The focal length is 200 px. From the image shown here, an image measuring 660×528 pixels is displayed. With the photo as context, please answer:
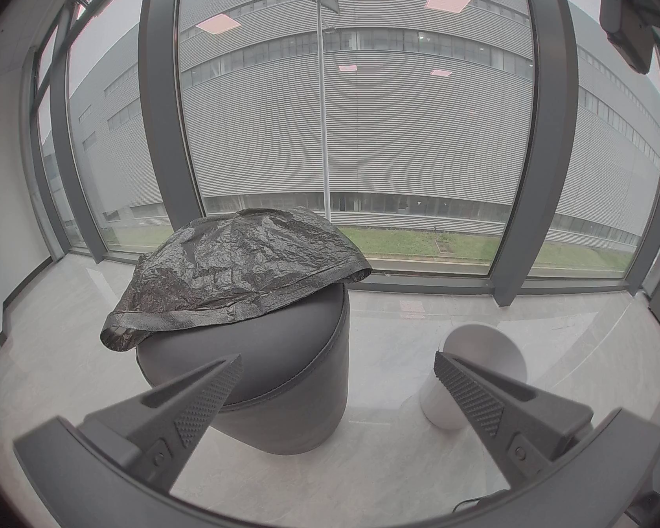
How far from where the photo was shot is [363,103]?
1.830ft

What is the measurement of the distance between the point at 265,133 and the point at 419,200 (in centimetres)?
63.4

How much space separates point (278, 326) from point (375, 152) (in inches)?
26.29

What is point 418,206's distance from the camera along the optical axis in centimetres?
73.3

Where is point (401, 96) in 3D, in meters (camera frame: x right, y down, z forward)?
(0.231, -0.547, 0.523)

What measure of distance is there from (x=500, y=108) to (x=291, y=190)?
859 mm

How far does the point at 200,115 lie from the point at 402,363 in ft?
3.924

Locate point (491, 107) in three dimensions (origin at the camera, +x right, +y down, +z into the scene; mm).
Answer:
(567, -546, 470)

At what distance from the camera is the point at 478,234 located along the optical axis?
74.7cm

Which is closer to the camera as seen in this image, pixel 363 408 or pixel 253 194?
pixel 363 408

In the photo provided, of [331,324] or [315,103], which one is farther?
[315,103]

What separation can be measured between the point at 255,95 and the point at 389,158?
54.3 cm

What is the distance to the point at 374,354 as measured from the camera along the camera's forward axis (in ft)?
2.099

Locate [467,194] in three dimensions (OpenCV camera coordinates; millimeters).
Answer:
(533, -265, 668)

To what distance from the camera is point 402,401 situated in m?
0.502

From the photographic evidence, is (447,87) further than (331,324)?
Yes

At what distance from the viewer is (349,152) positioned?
661 mm

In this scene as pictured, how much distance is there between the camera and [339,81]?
1.721 feet

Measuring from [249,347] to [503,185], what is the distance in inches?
37.53

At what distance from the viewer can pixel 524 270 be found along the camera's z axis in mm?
619

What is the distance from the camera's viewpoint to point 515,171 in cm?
56.7

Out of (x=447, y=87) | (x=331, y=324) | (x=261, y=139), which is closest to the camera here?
(x=331, y=324)

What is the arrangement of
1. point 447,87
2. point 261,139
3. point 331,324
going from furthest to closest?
point 261,139
point 447,87
point 331,324
